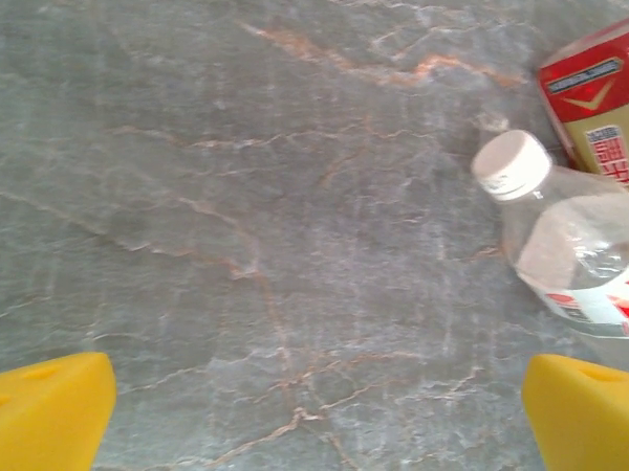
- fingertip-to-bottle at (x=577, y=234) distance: 159 mm
